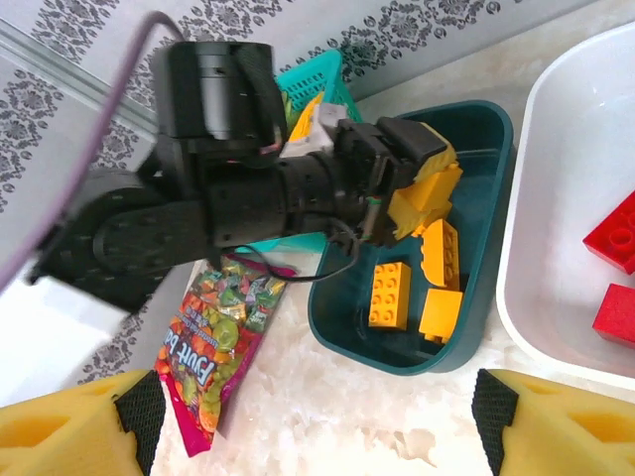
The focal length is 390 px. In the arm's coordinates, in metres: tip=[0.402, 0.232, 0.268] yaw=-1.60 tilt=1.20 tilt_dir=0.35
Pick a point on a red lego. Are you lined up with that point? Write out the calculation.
Red lego: at (613, 324)
Where the gripper would land if lowered vertically: (592, 456)
Gap right in the image: about 0.043 m
Gap up in the image: about 0.066 m
Image right, in the arm's axes = (cos(yaw), sin(yaw)) = (cos(-1.60), sin(-1.60)) = (-0.029, -1.000)
Image up, in the arm's axes = (-sin(yaw), cos(yaw)) = (1.000, -0.029)
Move = gap right * image right + gap up * image up = 0.043 * (-0.029, -1.000) + 0.066 * (1.000, -0.029) = (0.065, -0.045) m
New position = tip + move = (0.402, 0.232) + (0.065, -0.045) = (0.467, 0.187) m
Length of the move = sqrt(0.065^2 + (-0.045)^2) = 0.079 m
Lined up (within 0.02 m)? 0.079 >= 0.02, so no
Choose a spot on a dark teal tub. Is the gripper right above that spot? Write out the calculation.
Dark teal tub: at (474, 126)
Where the gripper would land if lowered vertically: (592, 456)
Gap right in the image: about 0.009 m (measured in the arm's xy plane; from this camera angle, the point appears left of the landing spot)
Gap up in the image: about 0.267 m
Image right, in the arm's axes = (cos(yaw), sin(yaw)) = (cos(-1.60), sin(-1.60)) = (-0.029, -1.000)
Image up, in the arm's axes = (-sin(yaw), cos(yaw)) = (1.000, -0.029)
Move = gap right * image right + gap up * image up = 0.009 * (-0.029, -1.000) + 0.267 * (1.000, -0.029) = (0.267, -0.017) m
New position = tip + move = (0.402, 0.232) + (0.267, -0.017) = (0.669, 0.215) m
Length of the move = sqrt(0.267^2 + (-0.017)^2) = 0.268 m
Lined up (within 0.02 m)? 0.268 >= 0.02, so no
